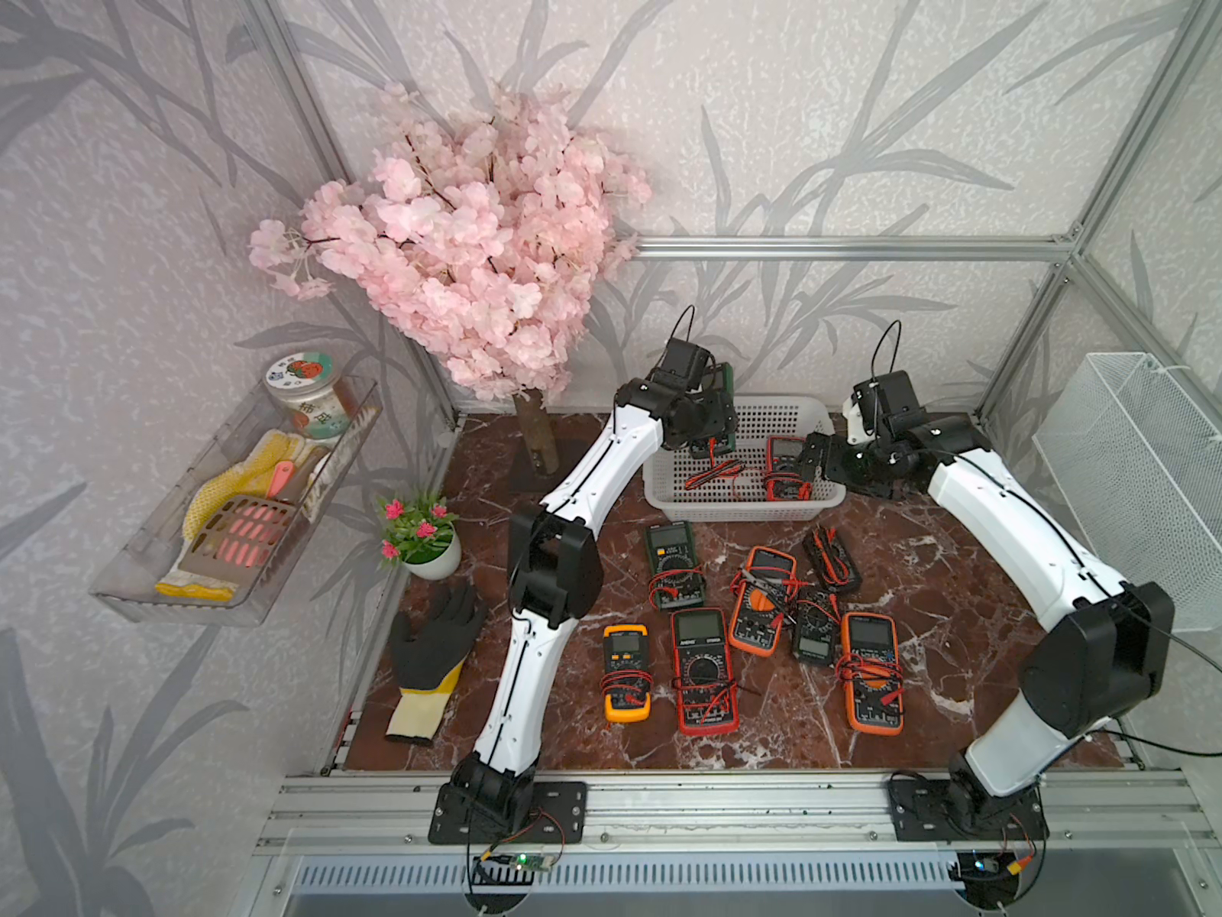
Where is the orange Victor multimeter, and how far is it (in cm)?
(767, 578), 91.6 cm
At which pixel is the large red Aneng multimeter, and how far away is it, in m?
(707, 697), 0.811 m
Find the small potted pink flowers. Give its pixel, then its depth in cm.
(423, 537), 87.9 cm
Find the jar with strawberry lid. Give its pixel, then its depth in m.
(307, 383), 0.701 m
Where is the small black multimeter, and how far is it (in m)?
(816, 613), 0.888 m
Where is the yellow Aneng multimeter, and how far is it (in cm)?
(625, 676), 82.7 cm
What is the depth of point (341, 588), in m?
0.914
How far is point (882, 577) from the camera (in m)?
0.984
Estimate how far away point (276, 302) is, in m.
0.766
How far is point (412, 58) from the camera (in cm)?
76.6
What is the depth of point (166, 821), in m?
0.609
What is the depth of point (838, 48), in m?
0.766
